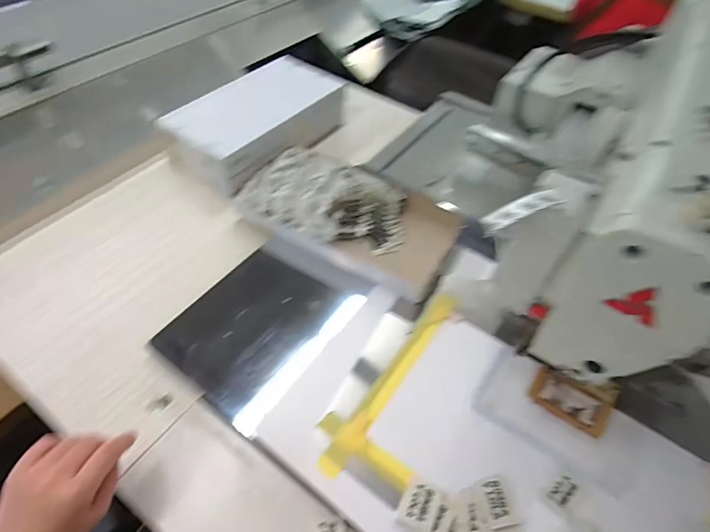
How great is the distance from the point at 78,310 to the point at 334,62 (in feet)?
3.77

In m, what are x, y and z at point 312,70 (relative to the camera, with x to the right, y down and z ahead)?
(-0.086, -0.381, 0.843)

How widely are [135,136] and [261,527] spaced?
944 millimetres

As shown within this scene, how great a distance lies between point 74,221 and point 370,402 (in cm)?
52.2

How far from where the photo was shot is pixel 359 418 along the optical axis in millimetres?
452

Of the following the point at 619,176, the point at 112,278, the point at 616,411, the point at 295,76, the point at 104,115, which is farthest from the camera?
the point at 104,115

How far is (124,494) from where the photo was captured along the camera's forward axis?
40.4 cm

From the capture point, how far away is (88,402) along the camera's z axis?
1.496 ft

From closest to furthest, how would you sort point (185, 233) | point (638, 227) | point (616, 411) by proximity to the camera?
point (638, 227), point (616, 411), point (185, 233)

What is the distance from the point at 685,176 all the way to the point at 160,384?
539mm

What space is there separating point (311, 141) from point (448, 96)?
0.34 meters

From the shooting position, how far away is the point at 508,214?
336mm

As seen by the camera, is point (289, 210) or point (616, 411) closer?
point (616, 411)

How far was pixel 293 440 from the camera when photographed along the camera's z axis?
44.2 centimetres

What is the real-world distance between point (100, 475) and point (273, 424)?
16.7 centimetres

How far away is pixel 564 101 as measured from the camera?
0.83m

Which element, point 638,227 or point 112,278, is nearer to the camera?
point 638,227

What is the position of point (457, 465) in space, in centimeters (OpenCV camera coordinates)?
(12.2, 24.1, 51.7)

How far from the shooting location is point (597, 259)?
33.8cm

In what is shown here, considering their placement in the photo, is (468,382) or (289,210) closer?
(468,382)

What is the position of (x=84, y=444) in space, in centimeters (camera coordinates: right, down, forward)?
(-23.4, 15.4, 35.2)

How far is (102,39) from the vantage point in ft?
3.61

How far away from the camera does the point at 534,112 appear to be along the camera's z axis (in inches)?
34.23
